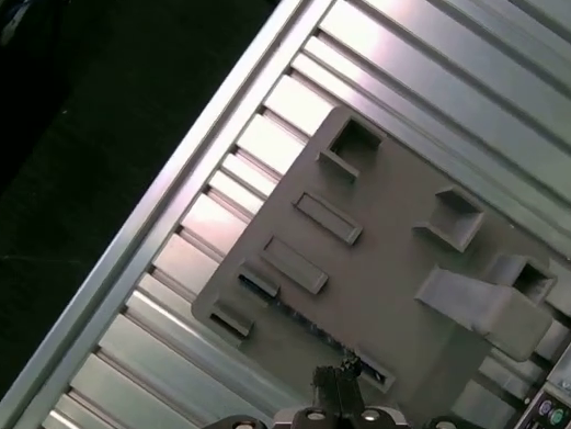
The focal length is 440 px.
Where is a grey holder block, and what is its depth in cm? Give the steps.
Position in the image: (497, 312)
Endpoints: (471, 330), (499, 285)
Span in pixels = sqrt((499 - 471)^2 + (330 - 285)^2) = 53 px
True span: about 2.7 cm
Depth = focal length * true span / span in pixels = 440 * 2.7 / 53 = 22.4 cm
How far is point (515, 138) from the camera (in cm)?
35.9
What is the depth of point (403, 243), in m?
0.35
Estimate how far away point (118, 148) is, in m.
1.14
